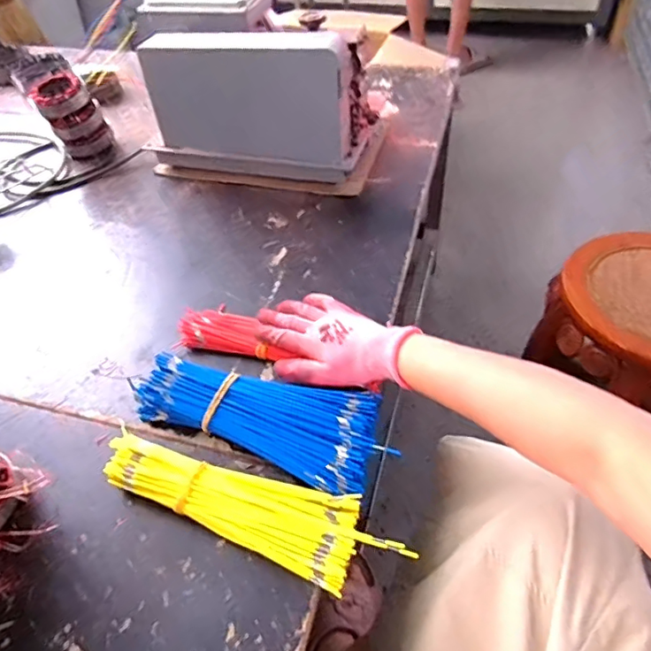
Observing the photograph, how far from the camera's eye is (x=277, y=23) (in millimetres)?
874

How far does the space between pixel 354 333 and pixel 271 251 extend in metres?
0.242

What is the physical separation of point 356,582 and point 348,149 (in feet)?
2.053

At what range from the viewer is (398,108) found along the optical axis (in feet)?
3.134

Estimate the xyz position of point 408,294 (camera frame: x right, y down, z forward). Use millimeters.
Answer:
(192, -73, 1221)

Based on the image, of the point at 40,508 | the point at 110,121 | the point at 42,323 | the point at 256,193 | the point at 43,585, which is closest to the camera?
the point at 43,585

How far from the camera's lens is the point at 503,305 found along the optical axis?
147.7 cm

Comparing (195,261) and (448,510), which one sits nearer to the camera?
(448,510)

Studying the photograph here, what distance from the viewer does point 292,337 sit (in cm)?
55.6

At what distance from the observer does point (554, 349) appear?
3.000 feet

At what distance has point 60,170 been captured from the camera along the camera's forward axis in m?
0.900

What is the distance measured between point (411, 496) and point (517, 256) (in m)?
0.748

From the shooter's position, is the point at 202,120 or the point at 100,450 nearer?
the point at 100,450

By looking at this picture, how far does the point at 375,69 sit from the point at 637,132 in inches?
49.17

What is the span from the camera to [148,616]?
16.62 inches

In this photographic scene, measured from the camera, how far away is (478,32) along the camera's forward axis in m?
2.276

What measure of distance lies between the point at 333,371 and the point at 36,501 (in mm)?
305

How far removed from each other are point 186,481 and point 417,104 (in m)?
0.781

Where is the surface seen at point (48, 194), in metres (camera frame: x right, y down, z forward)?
(-0.444, -0.210, 0.843)

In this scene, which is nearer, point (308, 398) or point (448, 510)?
point (308, 398)

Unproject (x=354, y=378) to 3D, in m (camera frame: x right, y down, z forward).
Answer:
(0.028, 0.051, 0.514)

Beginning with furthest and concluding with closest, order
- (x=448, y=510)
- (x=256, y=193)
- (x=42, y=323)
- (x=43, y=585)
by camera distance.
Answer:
(x=256, y=193) → (x=42, y=323) → (x=448, y=510) → (x=43, y=585)

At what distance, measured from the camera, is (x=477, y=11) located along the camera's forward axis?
2.288m
